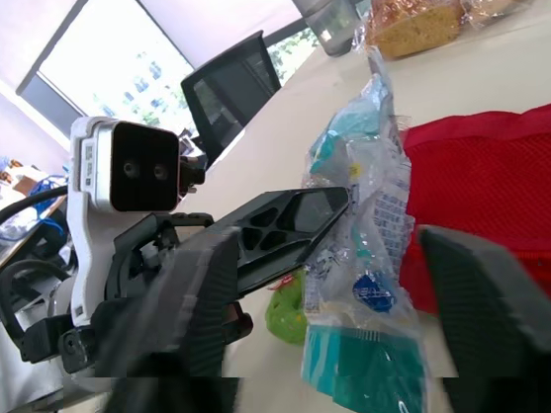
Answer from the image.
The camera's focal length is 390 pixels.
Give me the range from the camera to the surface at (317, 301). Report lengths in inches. Estimated at 5.3 inches.
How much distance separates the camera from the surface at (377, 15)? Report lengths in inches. I'd say 18.7 inches.
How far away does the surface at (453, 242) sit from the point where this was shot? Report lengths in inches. About 3.4 inches.
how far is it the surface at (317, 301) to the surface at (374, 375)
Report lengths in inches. Straight line: 1.2 inches.
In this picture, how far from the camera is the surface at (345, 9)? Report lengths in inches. 24.0 inches, roughly.
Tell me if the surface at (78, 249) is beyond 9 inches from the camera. No.
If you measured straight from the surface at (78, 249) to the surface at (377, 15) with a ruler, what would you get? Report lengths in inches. It comes to 17.6 inches.
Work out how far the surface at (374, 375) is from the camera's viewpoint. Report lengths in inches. Roughly 4.6 inches from the viewpoint.
